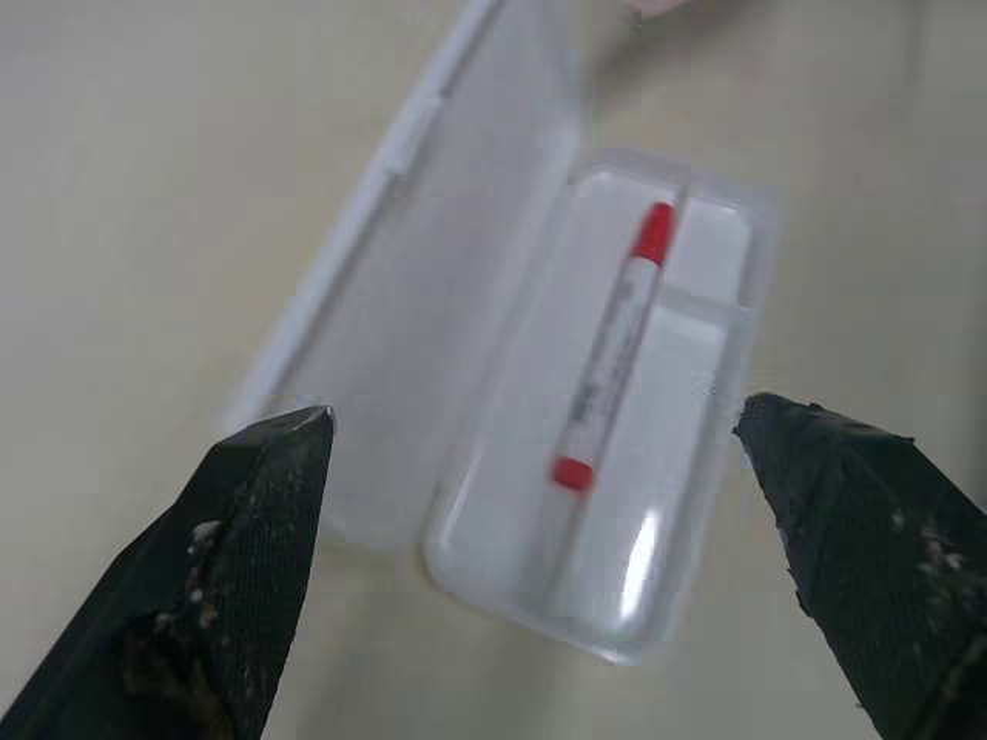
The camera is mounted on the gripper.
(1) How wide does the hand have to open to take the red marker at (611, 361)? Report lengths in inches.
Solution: 0.6 in.
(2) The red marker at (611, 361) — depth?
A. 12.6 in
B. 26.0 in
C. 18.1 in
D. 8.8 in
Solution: D.
